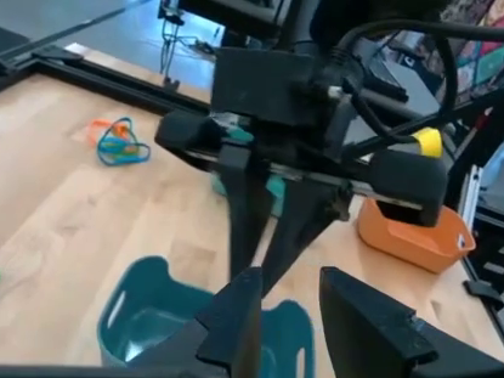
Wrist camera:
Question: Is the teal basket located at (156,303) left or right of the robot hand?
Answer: left

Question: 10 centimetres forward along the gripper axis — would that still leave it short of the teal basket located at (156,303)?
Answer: yep

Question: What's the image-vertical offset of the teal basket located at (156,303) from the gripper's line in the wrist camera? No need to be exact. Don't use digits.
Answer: thirteen centimetres down

